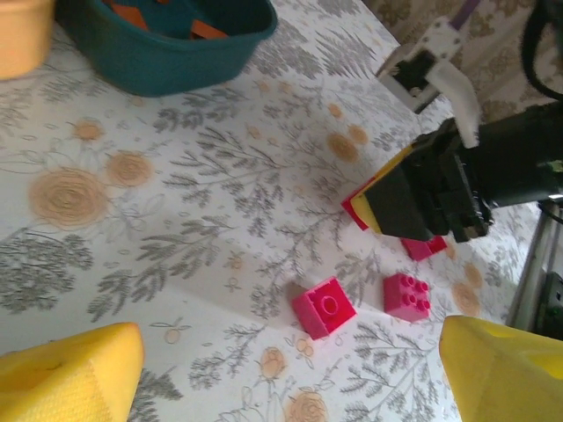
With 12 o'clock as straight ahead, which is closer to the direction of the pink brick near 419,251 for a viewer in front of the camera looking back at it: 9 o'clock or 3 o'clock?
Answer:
9 o'clock
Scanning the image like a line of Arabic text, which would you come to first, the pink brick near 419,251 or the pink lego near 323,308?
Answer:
the pink brick
